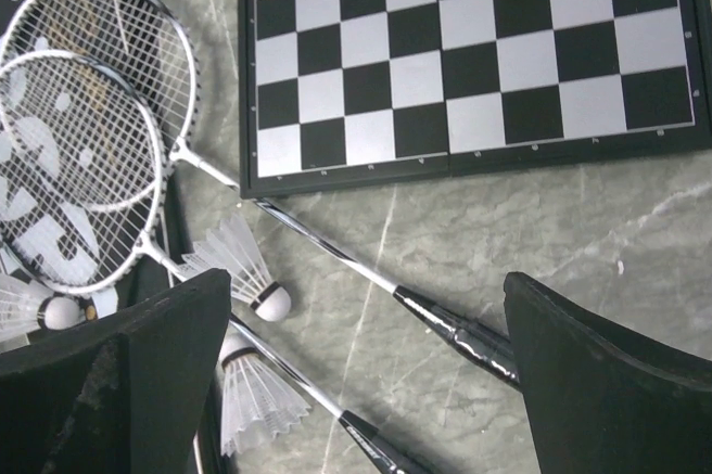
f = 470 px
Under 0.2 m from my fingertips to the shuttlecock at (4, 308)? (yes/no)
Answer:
no
